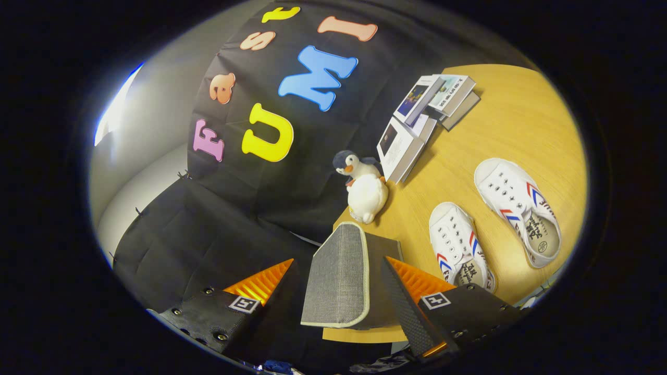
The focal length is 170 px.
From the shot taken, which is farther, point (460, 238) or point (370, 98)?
point (370, 98)

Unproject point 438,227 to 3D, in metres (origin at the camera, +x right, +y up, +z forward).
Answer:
(0.177, -0.067, 0.260)

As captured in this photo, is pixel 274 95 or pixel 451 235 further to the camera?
pixel 274 95

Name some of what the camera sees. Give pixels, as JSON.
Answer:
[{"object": "small square black-and-white marker", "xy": [243, 304]}]

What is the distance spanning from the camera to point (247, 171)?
3.303ft

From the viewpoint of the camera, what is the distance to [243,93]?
0.705 metres

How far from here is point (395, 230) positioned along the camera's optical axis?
46.3 centimetres

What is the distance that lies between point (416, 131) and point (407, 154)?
4.39 inches

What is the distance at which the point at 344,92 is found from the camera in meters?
0.692

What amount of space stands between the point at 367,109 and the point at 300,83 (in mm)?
377

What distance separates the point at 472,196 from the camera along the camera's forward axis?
259mm

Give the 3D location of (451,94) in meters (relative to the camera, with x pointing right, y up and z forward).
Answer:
(0.307, 0.312, 0.310)

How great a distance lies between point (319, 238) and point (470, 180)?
1.181 meters

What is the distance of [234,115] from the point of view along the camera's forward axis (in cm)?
78.9

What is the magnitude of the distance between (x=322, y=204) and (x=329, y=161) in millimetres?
334

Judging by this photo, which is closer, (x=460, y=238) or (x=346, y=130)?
(x=460, y=238)

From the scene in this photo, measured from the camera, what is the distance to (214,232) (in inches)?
35.31

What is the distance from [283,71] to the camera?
0.628 m
